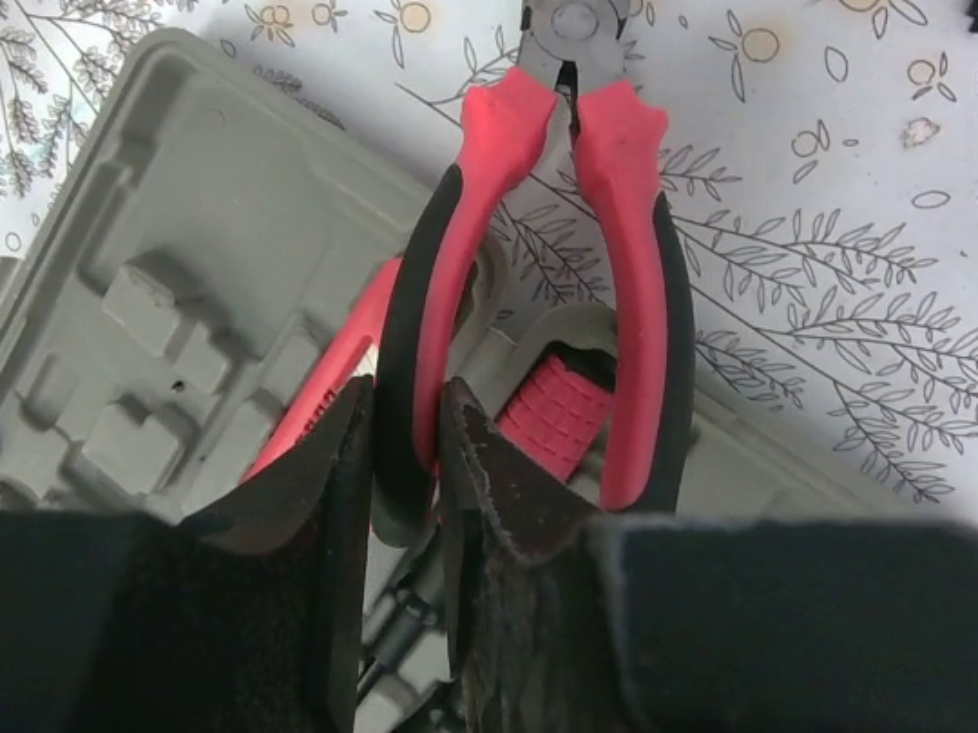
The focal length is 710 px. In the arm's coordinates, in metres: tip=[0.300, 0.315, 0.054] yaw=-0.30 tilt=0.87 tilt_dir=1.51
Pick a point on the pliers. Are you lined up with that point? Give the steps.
Pliers: at (575, 9)
Spot straight below the gripper: (407, 395)
Gap right in the image: about 0.032 m
Gap up in the image: about 0.086 m
Image right, in the arm's axes = (cos(yaw), sin(yaw)) = (cos(-0.30), sin(-0.30)) = (0.955, -0.296)
Image up, in the arm's axes = (-sin(yaw), cos(yaw)) = (0.296, 0.955)
Move = gap right * image right + gap up * image up = 0.032 * (0.955, -0.296) + 0.086 * (0.296, 0.955) = (0.056, 0.073) m
Goal = tip + move = (0.300, 0.315) + (0.056, 0.073) = (0.356, 0.388) m
Length of the move = sqrt(0.056^2 + 0.073^2) = 0.092 m
Lined up (within 0.02 m)? 0.092 >= 0.02, so no
